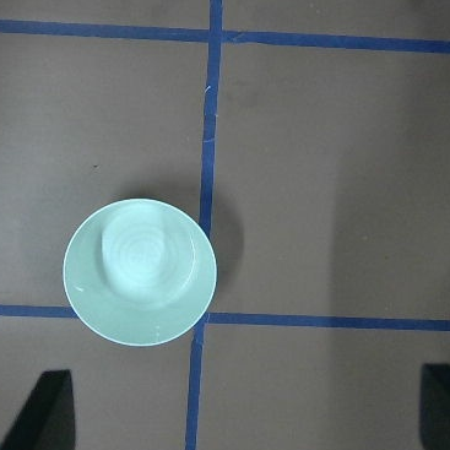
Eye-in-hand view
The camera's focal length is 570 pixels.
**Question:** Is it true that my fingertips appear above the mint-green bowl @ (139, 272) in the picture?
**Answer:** no

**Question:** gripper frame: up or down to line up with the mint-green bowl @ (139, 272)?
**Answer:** down

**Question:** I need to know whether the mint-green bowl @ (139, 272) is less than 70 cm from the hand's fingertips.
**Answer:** yes

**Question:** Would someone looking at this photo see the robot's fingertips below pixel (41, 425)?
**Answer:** no

